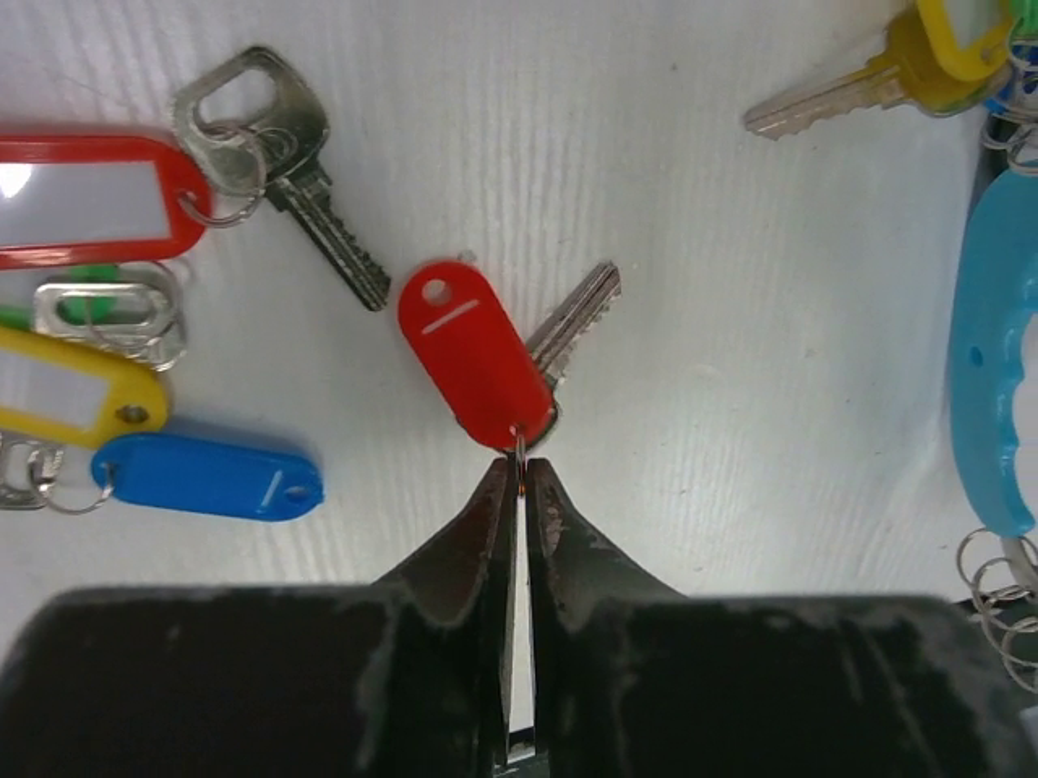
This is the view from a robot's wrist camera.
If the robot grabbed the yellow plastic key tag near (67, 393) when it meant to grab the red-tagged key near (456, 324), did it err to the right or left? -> Left.
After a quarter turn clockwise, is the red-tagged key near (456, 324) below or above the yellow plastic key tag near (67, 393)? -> Below.
